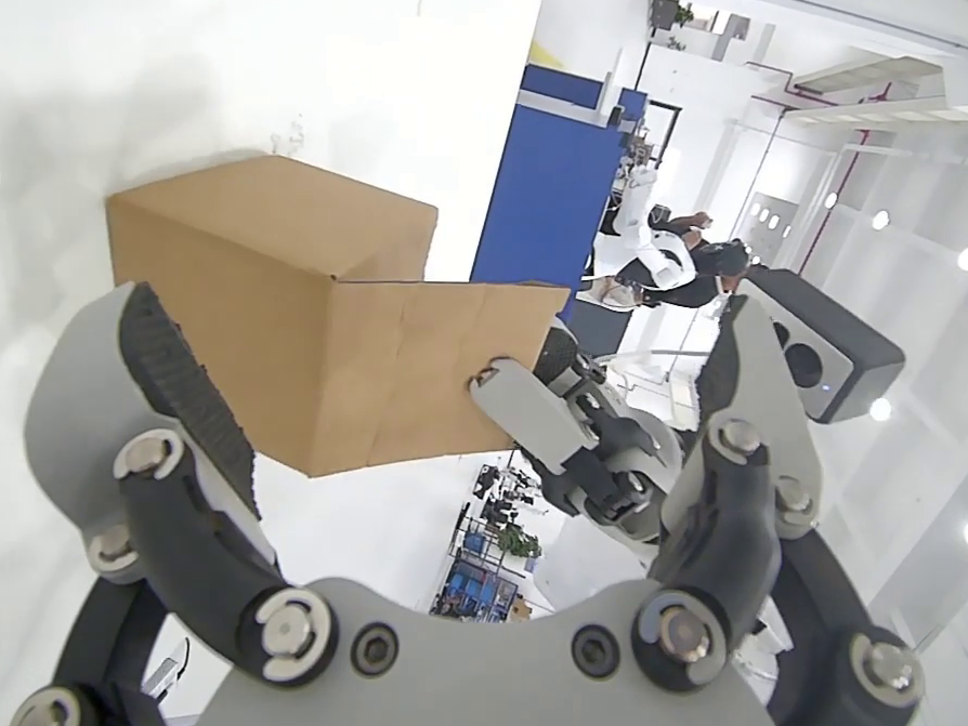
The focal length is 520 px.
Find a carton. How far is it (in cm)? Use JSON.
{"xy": [265, 281], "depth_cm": 15.3}
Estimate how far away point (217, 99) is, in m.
0.188
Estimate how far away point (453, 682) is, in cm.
5.5
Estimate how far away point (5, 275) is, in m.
0.135
